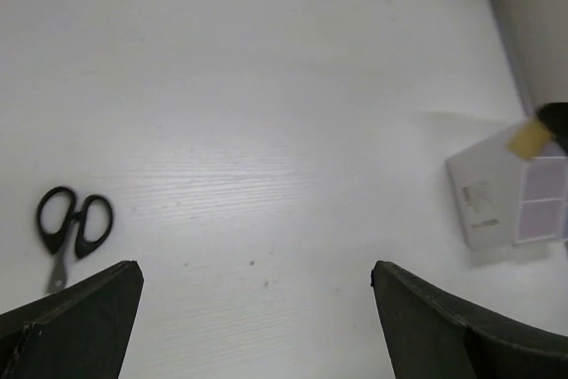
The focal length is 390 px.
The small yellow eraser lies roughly twenty-eight centimetres from the fingertips.
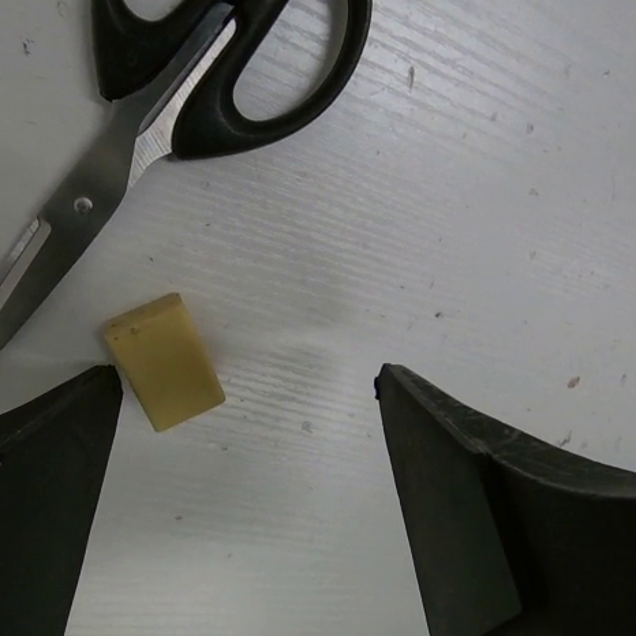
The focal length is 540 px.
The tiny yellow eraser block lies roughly three centimetres from the fingertips.
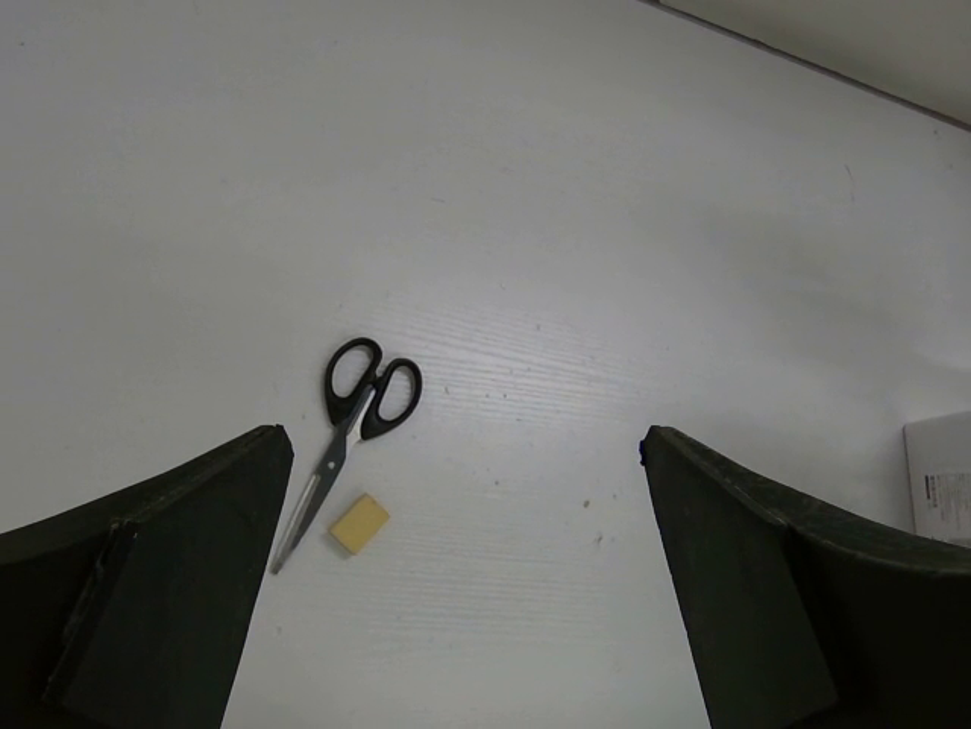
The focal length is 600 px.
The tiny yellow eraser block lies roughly twenty-five centimetres from the fingertips.
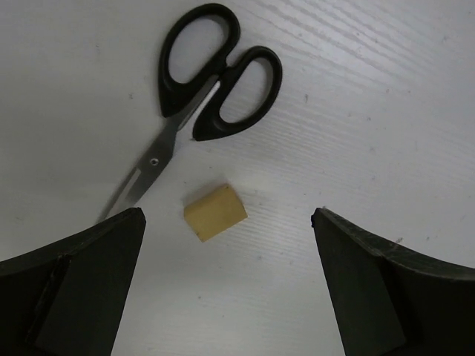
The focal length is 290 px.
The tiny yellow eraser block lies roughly three centimetres from the fingertips.
